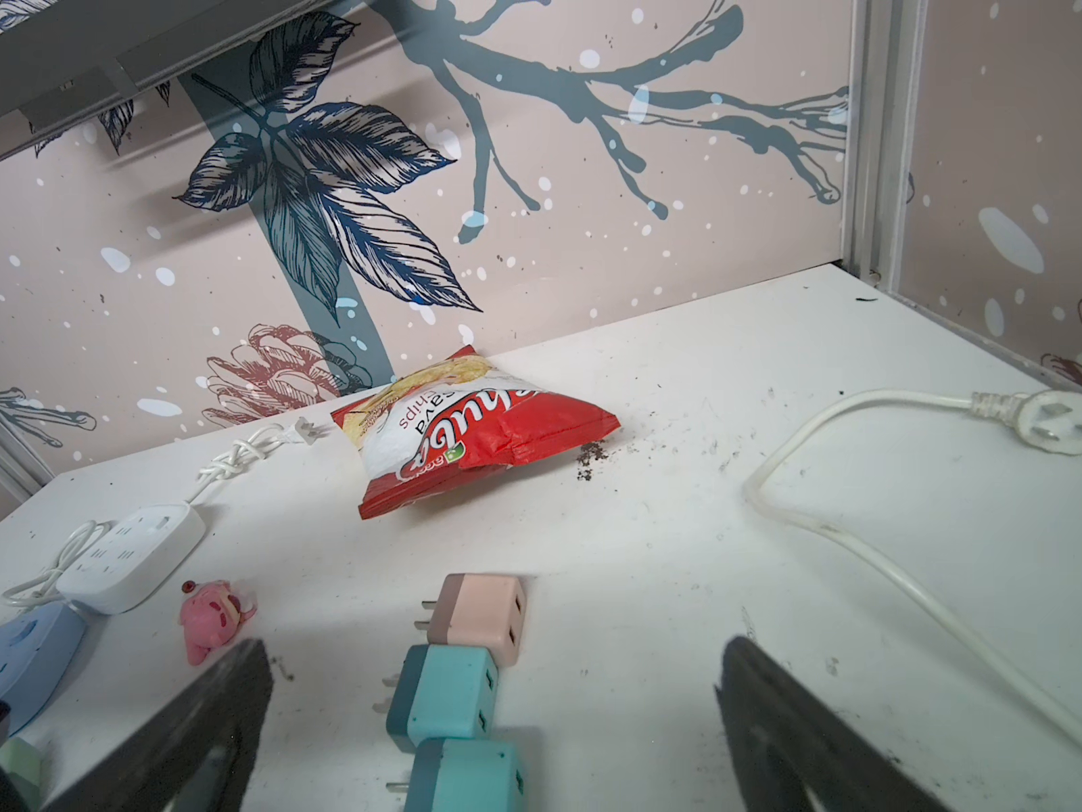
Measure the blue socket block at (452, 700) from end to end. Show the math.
Physical span ≈ 4.9 cm
Opposite edges: (393, 697), (493, 703)
Span in the image = √((493 − 393)² + (703 − 697)²) = 100 px
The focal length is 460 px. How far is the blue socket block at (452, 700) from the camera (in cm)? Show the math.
Distance = focal length × physical span / span in the image = 460 × 4.9 / 100 = 22.5 cm
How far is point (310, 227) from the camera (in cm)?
54.9
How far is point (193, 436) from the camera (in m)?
0.697
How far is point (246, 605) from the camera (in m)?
0.335
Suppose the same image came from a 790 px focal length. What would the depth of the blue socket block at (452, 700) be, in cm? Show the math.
Distance = focal length × physical span / span in the image = 790 × 4.9 / 100 = 38.7 cm
